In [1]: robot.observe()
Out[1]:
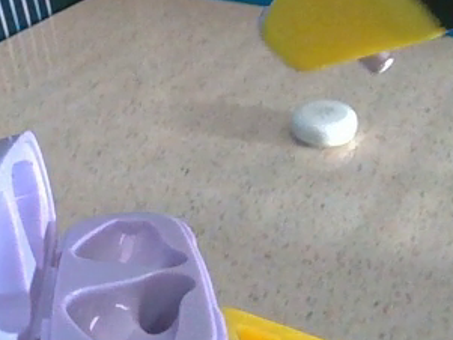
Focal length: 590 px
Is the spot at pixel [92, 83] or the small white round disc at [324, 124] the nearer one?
The small white round disc at [324, 124]

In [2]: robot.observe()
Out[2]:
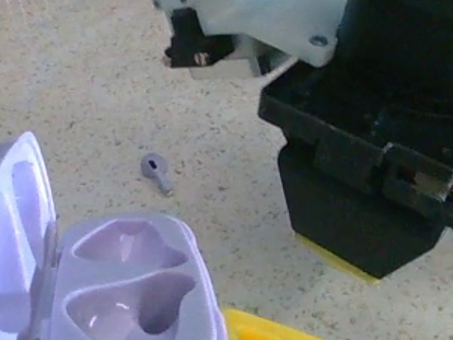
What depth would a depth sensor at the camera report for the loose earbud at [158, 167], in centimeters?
~36.6 centimeters

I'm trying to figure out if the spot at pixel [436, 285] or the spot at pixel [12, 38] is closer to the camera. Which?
The spot at pixel [436, 285]

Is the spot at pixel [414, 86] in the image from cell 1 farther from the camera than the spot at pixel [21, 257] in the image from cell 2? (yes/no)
Yes

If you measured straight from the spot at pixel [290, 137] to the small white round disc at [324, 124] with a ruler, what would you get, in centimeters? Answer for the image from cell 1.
~3.3 centimeters

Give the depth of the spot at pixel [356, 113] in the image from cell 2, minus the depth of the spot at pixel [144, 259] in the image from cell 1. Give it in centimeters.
9.6 centimeters

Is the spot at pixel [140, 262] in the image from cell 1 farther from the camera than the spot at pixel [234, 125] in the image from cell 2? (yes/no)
No

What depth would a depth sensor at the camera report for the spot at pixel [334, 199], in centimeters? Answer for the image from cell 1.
~41.8 centimeters

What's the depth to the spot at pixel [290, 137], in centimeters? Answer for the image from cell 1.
~48.1 centimeters

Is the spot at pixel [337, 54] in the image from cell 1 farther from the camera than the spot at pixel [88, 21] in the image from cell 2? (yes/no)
No

